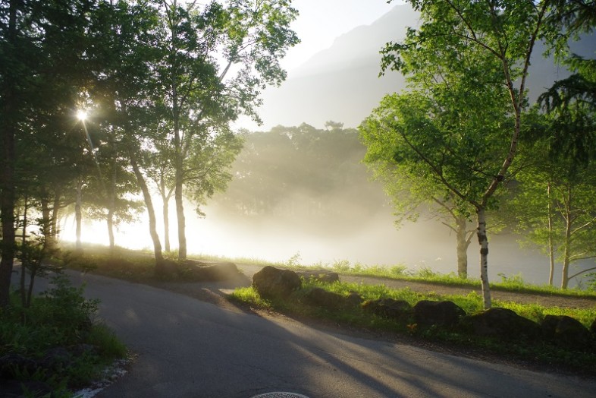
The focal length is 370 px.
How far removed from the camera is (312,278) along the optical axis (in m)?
15.7

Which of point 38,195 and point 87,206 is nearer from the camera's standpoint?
point 38,195

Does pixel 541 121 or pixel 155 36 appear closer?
pixel 541 121

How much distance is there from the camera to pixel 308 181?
258ft

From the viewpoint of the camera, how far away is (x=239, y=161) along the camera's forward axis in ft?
257

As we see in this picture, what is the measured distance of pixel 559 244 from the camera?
23.9 metres

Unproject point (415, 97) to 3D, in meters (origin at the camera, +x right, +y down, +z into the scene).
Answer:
(5.09, -4.37, 15.83)

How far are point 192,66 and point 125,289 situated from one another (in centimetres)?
1102

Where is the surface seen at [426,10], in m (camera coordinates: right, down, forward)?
(3.70, -5.42, 10.54)

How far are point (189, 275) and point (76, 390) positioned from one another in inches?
403

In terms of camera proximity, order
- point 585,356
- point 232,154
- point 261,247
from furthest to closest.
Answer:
point 261,247 → point 232,154 → point 585,356

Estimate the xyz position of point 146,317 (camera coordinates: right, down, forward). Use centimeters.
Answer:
(-453, 355, 1098)

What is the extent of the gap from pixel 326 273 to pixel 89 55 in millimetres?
12138

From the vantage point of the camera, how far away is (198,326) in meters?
10.2

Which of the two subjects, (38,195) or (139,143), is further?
(139,143)

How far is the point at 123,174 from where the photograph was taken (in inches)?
1009

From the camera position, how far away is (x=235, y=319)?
35.9 feet

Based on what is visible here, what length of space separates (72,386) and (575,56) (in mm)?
12681

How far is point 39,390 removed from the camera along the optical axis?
17.8ft

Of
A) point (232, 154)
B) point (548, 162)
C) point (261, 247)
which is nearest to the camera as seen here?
point (548, 162)

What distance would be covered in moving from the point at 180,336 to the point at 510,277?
18730mm

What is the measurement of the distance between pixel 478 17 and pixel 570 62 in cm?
250

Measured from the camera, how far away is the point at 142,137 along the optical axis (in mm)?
17859
